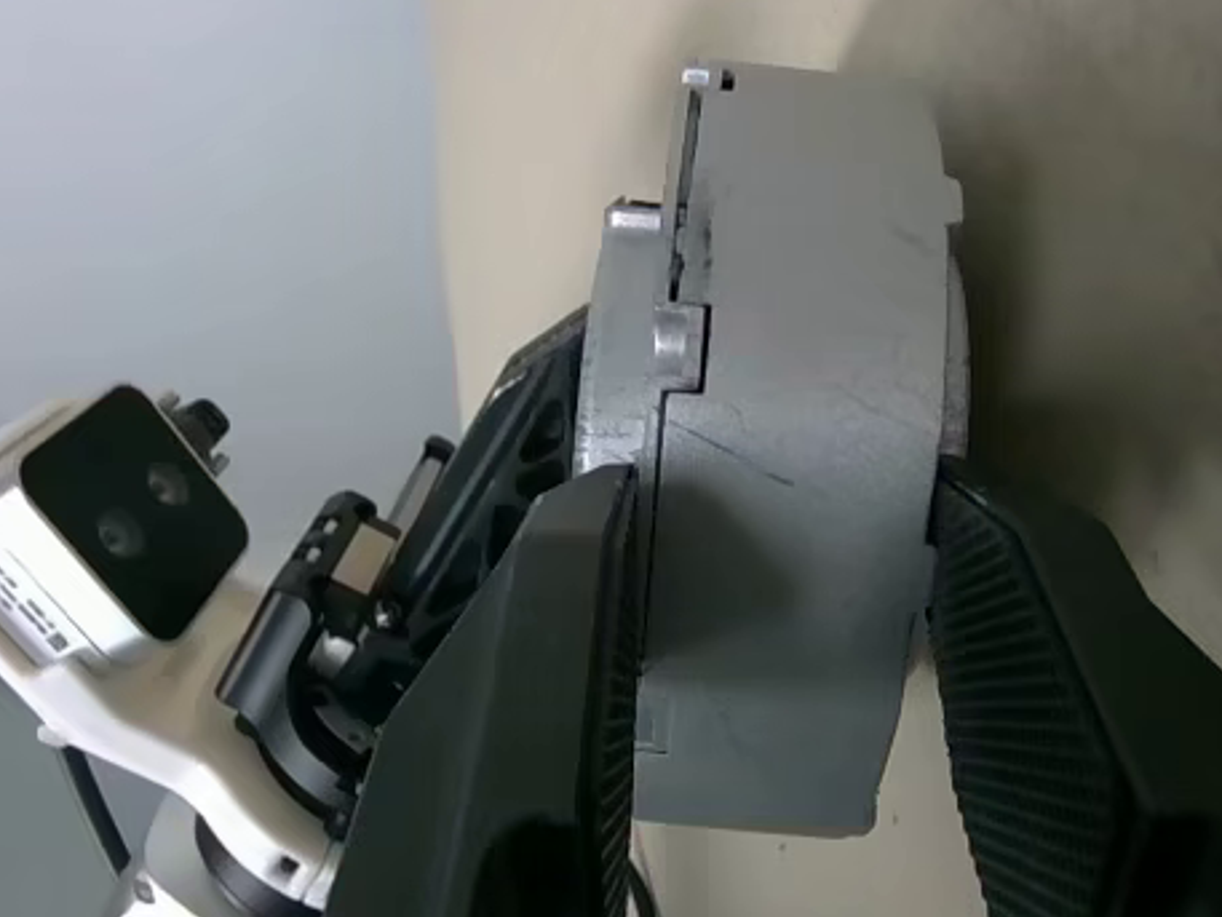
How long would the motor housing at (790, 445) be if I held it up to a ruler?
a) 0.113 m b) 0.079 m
b
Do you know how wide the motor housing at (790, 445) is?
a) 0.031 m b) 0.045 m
a
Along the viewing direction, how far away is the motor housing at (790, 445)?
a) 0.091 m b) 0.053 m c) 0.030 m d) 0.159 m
a
